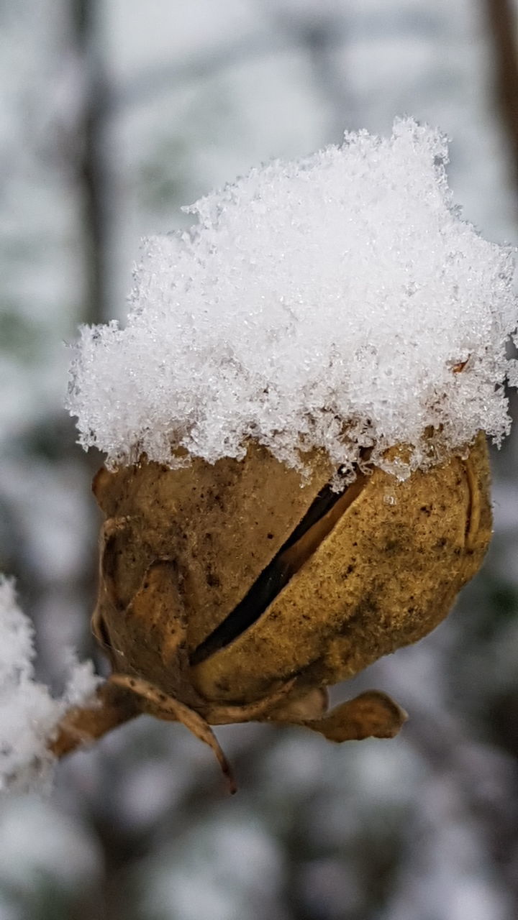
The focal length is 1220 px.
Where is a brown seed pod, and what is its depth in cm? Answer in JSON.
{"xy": [272, 588], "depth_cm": 5.4}
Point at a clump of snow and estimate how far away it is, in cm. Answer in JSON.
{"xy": [311, 318], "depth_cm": 5.3}
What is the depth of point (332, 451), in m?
0.053
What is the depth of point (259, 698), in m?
0.057
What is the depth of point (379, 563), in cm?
5.3
